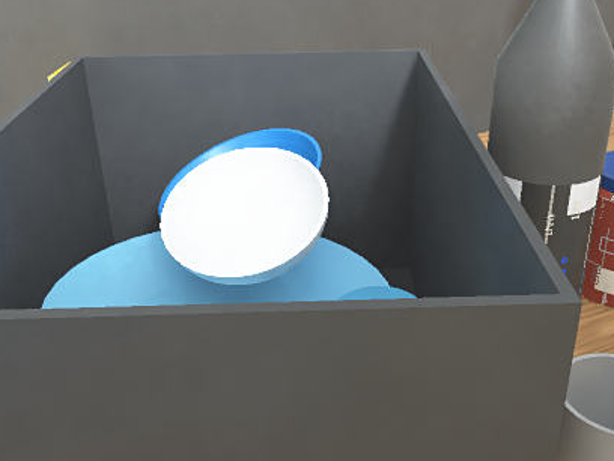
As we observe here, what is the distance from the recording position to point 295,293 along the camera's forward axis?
50.7cm

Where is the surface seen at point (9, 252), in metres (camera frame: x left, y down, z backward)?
(0.189, 0.014, -0.462)

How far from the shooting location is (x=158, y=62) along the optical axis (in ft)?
2.028

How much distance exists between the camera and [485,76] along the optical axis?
117.4 centimetres

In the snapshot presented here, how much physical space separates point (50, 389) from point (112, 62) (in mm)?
400

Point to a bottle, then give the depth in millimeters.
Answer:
(557,109), 488 millimeters

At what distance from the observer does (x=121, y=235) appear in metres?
0.696

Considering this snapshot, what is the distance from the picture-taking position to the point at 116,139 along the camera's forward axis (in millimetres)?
651

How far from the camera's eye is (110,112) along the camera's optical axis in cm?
63.9

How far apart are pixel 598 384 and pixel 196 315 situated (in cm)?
30.1

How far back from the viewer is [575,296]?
10.55 inches

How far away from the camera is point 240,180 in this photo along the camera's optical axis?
49.1cm

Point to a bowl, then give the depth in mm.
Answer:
(246, 216), 485 mm

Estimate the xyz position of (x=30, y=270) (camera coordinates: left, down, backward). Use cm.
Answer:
(18.8, 2.7, -49.5)
